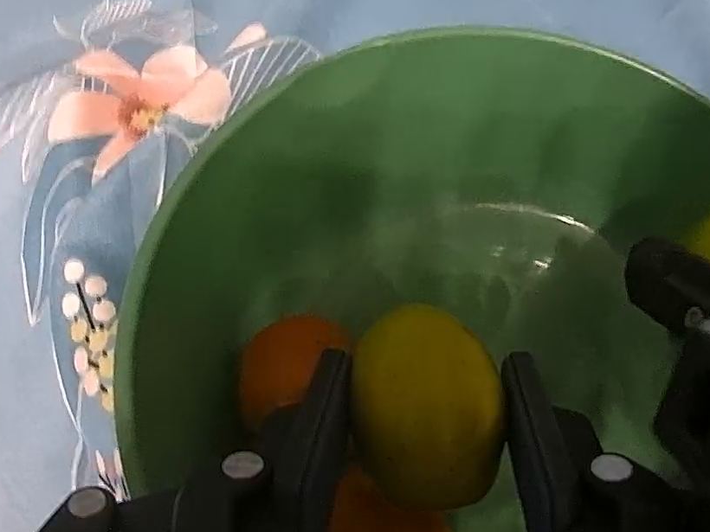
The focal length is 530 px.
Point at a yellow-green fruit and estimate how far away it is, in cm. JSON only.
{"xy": [429, 395], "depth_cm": 9.6}
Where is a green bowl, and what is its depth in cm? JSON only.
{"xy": [476, 173], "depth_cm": 19.9}
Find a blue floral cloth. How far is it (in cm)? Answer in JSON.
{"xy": [0, 36], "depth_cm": 22.4}
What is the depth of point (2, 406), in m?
0.140
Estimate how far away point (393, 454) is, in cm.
9.4
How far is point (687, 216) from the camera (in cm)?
18.5
